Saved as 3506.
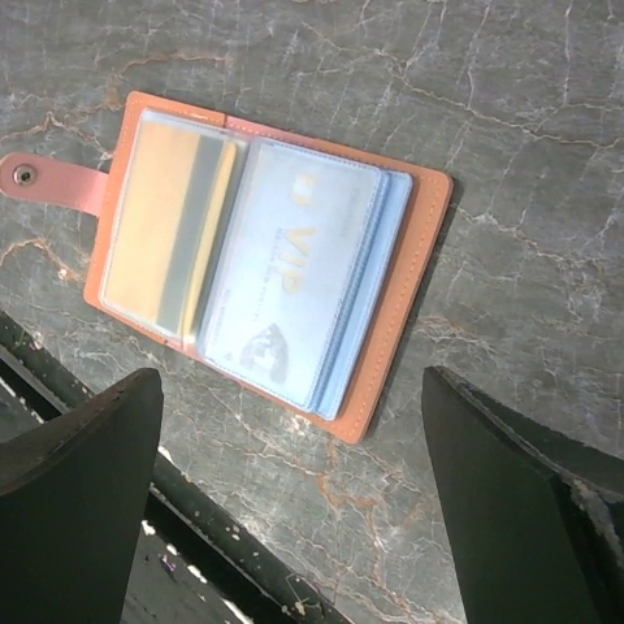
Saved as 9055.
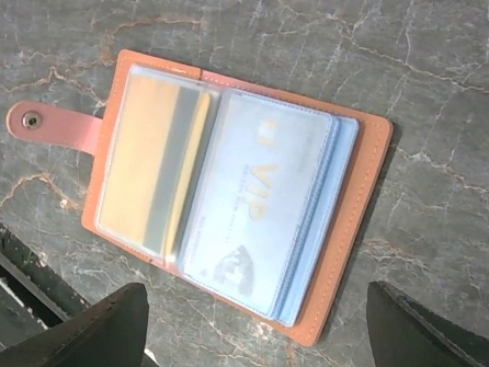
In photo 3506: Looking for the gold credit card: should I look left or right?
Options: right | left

left

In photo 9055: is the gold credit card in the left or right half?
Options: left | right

left

